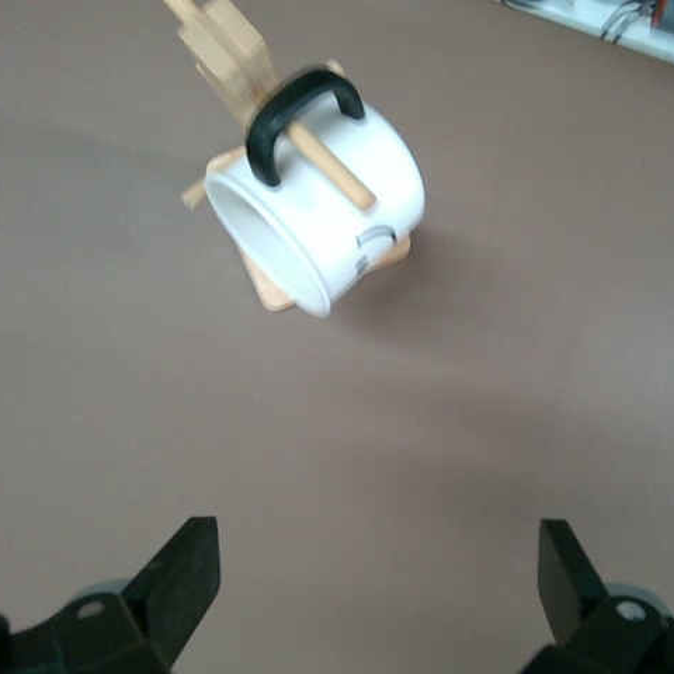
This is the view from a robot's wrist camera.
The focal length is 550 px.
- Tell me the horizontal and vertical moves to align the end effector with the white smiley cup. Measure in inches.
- The move is 1.2 inches to the left and 4.6 inches up.
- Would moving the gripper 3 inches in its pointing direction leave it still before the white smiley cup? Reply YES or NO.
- YES
